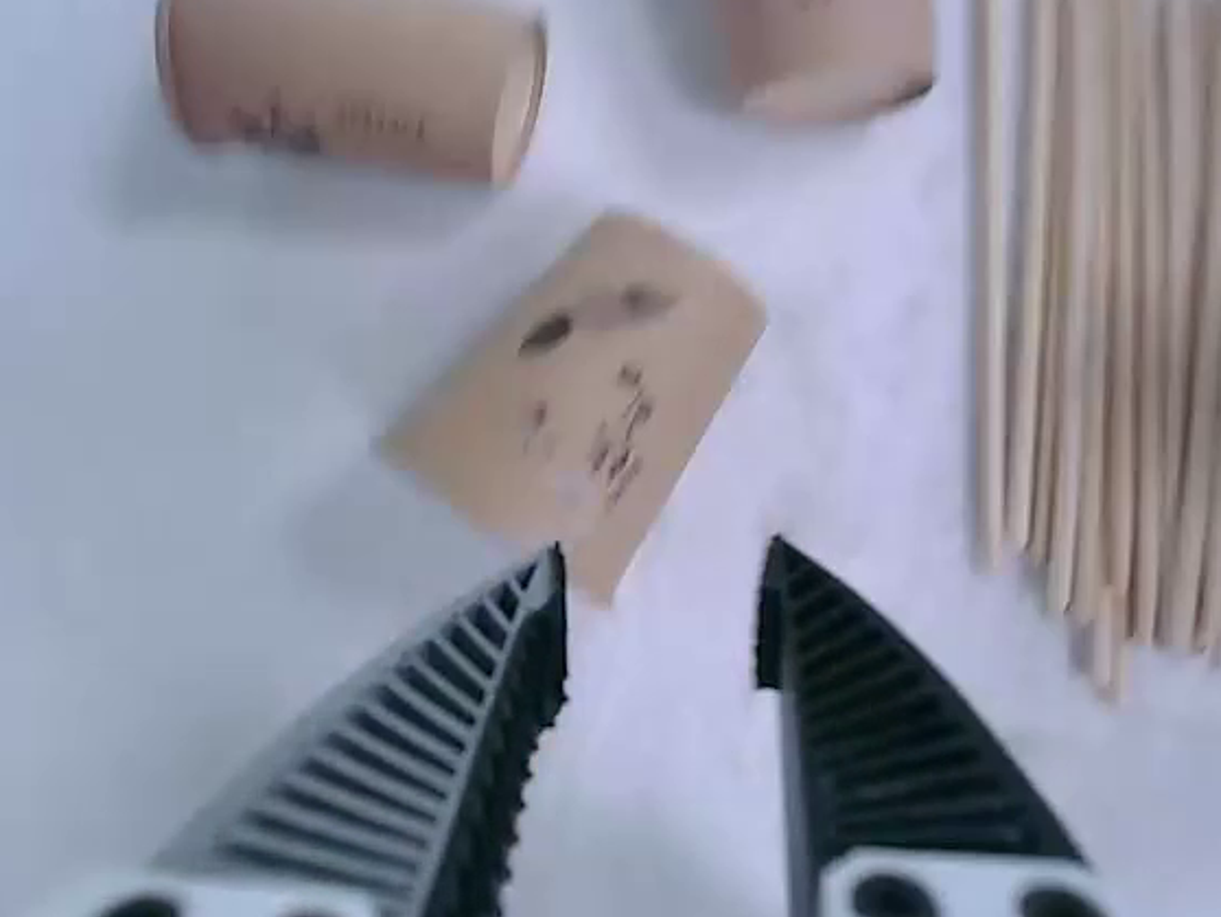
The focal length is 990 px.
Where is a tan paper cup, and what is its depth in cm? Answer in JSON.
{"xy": [298, 40], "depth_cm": 25.0}
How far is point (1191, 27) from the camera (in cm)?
28.0
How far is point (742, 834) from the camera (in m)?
0.262
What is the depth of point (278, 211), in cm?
30.9
